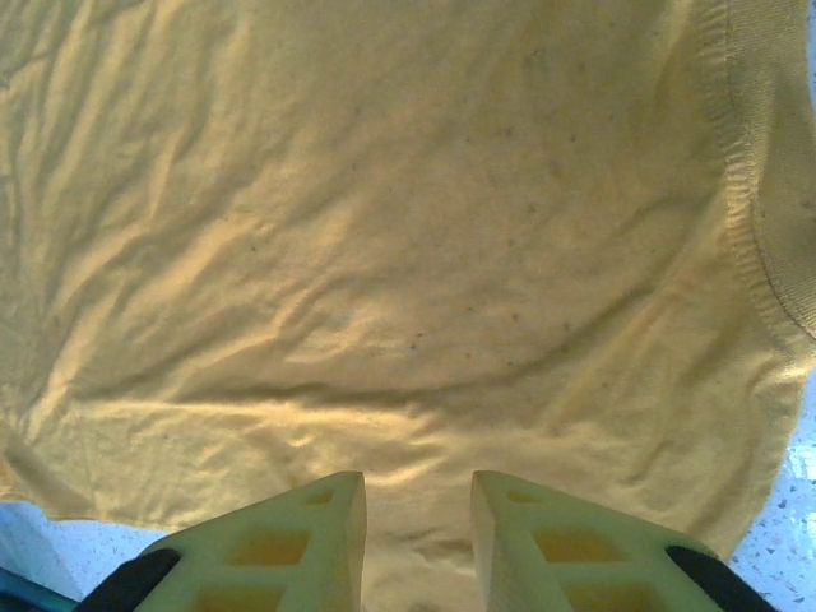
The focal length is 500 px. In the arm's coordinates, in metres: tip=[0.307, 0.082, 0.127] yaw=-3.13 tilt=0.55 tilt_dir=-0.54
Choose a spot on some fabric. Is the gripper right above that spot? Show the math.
Fabric: at (417, 245)
Where the gripper would land: (553, 351)
Offset right in the picture ≈ -0.059 m
Offset up in the picture ≈ 0.040 m
Picture right, in the arm's axes = (cos(yaw), sin(yaw)) = (cos(-3.13), sin(-3.13)) = (-1.000, -0.012)
Picture up, in the arm's axes = (-sin(yaw), cos(yaw)) = (0.012, -1.000)
Move = offset right × picture right + offset up × picture up = -0.059 × (-1.000, -0.012) + 0.040 × (0.012, -1.000) = (0.059, -0.039) m
New position = tip + move = (0.307, 0.082) + (0.059, -0.039) = (0.366, 0.043) m
Distance to move = √(0.059² + (-0.039)²) = 0.071 m
Lined up (within 0.02 m)? 0.071 ≥ 0.02, so no
